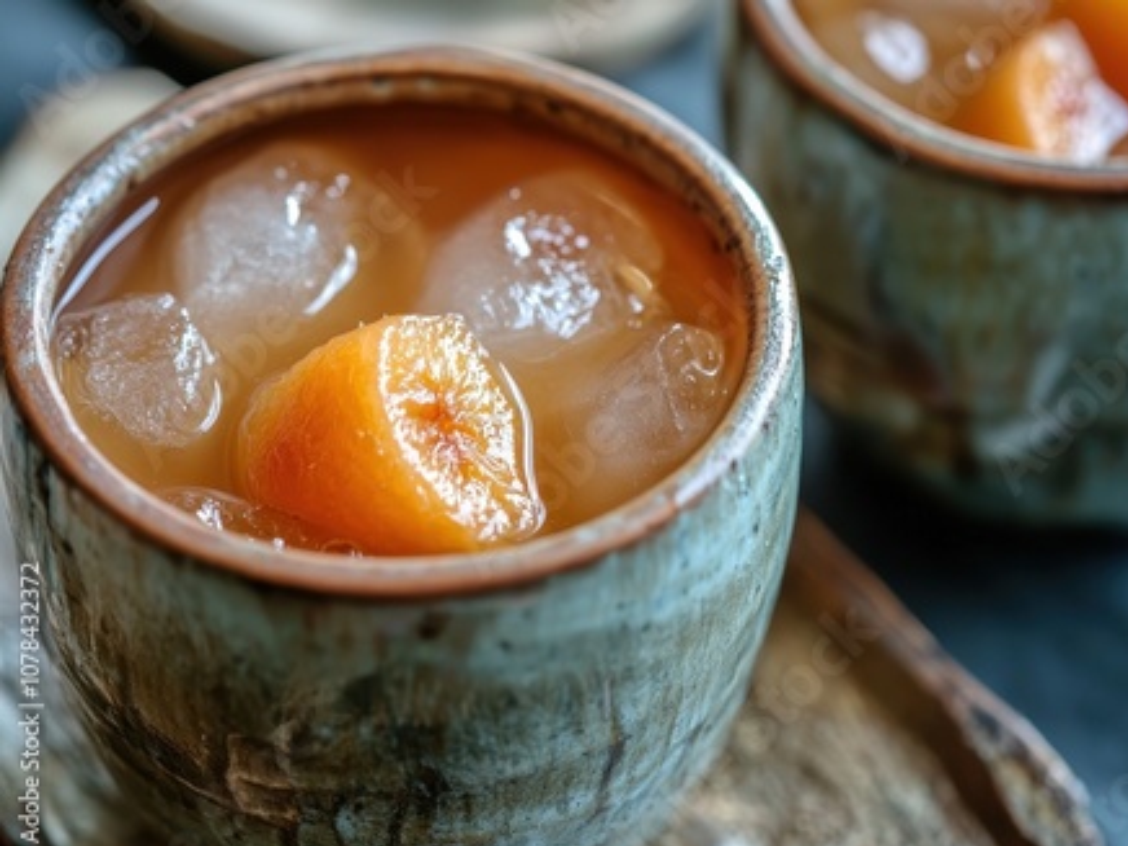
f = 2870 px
Euclidean the spot at x=1030, y=50–the ice cube at x=549, y=267 ... 8.0 centimeters
the orange fruit slice at x=394, y=441 to the amber liquid at x=391, y=278 dist ... 3.8 centimeters
Euclidean distance the spot at x=591, y=141 to the cinnamon-colored beverage at x=402, y=335 ... 4.0 centimeters
spatial distance the spot at x=203, y=588 to the spot at x=689, y=345 ... 6.1 centimeters
depth of the ice cube at x=549, y=267 ... 31.6 centimeters
